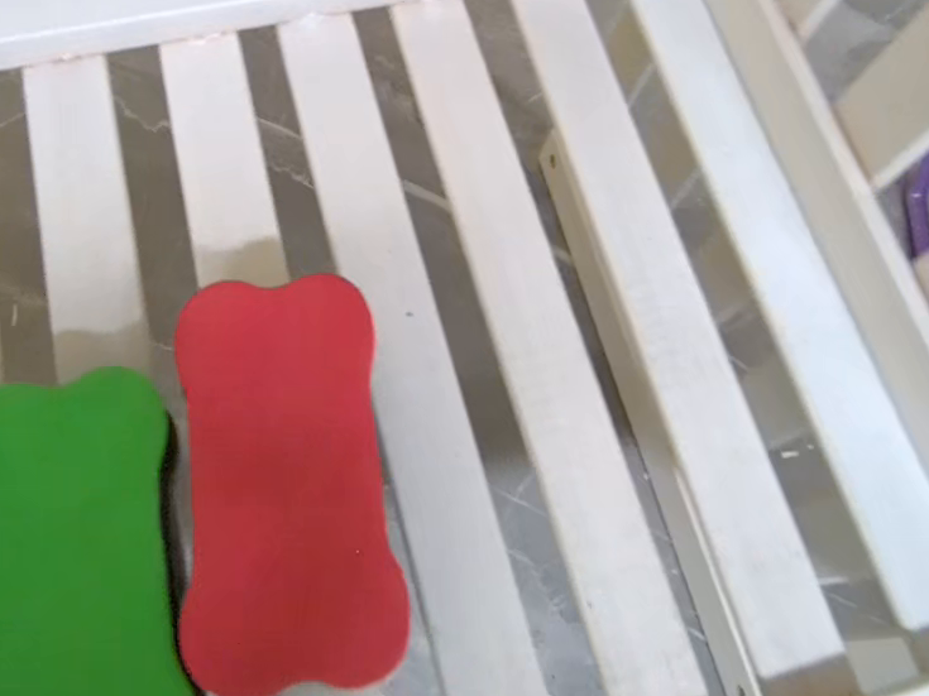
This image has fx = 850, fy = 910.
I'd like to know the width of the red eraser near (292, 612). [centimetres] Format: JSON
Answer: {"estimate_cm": 3.3}
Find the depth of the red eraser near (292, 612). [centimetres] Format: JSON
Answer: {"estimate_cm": 14.2}
